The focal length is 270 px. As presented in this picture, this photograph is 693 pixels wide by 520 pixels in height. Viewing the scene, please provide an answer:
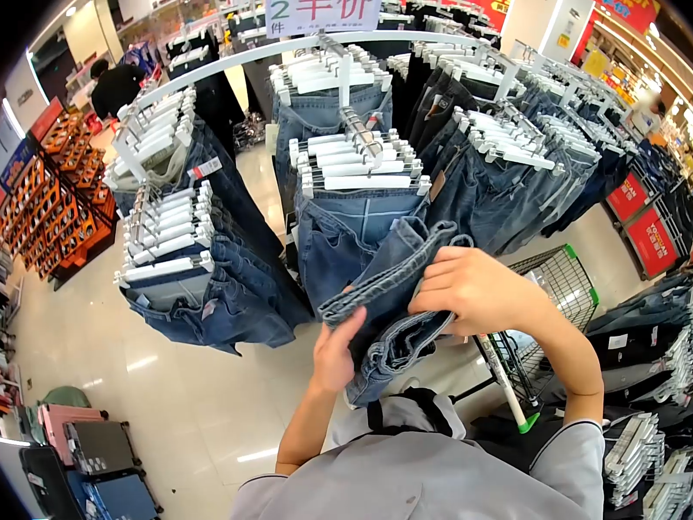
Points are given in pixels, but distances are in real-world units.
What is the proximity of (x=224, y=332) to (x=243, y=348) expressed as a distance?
0.936 m

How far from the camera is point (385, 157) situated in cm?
61.9

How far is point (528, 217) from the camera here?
123.3cm

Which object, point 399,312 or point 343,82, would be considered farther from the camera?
point 343,82

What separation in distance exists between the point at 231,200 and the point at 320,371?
63.2 centimetres

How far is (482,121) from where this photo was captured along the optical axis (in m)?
0.727

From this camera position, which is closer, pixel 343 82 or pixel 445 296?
pixel 445 296

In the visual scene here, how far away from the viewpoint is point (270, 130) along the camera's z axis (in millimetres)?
680

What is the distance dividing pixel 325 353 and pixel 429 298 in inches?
4.66

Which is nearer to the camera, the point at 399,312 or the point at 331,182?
the point at 399,312

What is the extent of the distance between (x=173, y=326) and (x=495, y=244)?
5.835 ft

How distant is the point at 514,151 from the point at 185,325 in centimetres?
115.6

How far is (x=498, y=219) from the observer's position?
1053mm

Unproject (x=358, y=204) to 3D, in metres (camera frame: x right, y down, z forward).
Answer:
(0.031, -0.142, 0.668)

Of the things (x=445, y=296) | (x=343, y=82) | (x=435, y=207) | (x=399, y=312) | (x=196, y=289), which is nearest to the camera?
(x=445, y=296)

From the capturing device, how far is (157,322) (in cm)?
60.2

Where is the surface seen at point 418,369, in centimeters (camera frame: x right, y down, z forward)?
(47.2, 72.4, 160.6)

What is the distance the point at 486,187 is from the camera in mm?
926

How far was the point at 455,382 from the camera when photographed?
1.462 meters

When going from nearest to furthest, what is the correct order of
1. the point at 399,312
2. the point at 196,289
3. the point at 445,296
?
the point at 445,296 → the point at 399,312 → the point at 196,289

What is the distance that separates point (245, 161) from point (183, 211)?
205.7cm

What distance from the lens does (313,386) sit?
29.2 centimetres

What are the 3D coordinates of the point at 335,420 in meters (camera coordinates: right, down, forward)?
(-0.033, 0.415, 0.600)
